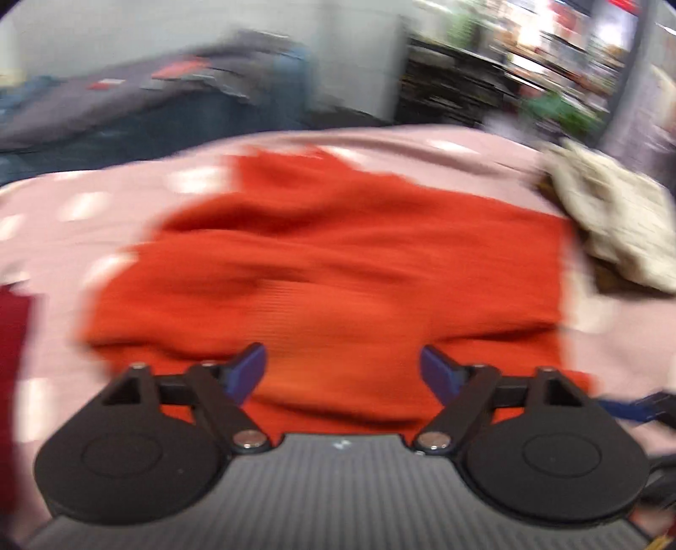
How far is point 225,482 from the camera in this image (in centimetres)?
4.6

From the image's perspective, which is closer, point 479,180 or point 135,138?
point 479,180

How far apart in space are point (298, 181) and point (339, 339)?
0.205 meters

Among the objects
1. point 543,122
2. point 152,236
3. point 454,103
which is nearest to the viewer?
point 152,236

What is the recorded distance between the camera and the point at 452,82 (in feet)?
2.735

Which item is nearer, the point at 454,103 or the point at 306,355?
the point at 306,355

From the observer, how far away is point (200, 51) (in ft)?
2.302

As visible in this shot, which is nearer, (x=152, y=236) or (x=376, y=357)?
(x=376, y=357)

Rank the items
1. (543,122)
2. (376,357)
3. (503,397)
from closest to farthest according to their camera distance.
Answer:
(503,397) → (376,357) → (543,122)

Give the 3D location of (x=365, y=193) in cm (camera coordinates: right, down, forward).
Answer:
(2.4, -8.6, 33.5)

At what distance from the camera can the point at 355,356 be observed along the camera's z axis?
237 mm

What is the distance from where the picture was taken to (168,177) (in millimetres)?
405

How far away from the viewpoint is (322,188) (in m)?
0.342

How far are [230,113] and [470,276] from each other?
772mm

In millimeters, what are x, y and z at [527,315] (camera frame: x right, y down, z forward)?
(164, 38, 245)

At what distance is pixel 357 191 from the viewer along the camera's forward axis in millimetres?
335

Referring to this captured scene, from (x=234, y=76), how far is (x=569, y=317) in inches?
34.65

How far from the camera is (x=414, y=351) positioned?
235mm

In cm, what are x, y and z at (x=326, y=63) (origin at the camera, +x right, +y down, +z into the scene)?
(-7.4, -94.4, 119.5)

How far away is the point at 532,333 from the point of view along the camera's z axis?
0.247 m

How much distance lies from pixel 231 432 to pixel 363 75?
1503 mm

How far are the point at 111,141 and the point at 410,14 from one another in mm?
1260

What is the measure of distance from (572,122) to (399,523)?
2616mm
